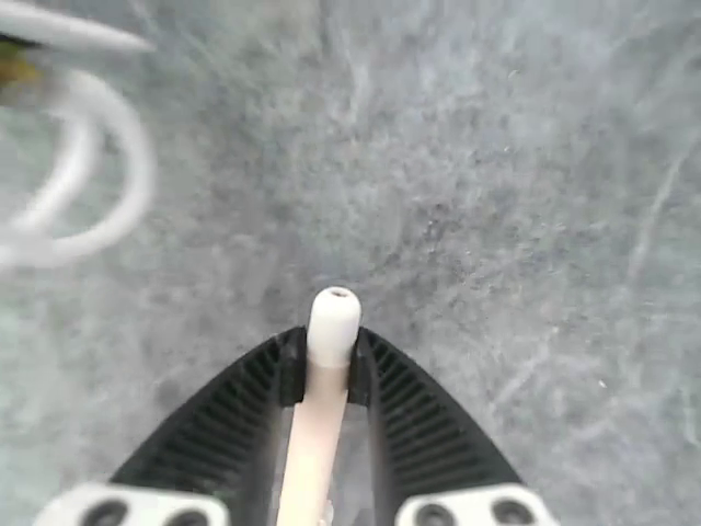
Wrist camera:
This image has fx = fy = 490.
Order the surface at [303, 492] and the surface at [360, 137] by distance to the camera: which is closest?
A. the surface at [303, 492]
B. the surface at [360, 137]
A.
Which sits closer to the camera, the surface at [318, 511] or the surface at [134, 128], in this frame?
A. the surface at [318, 511]
B. the surface at [134, 128]
A.
Has the surface at [474, 59] got more than 9 centimetres of space between it and the camera?
A. No
B. Yes
B.
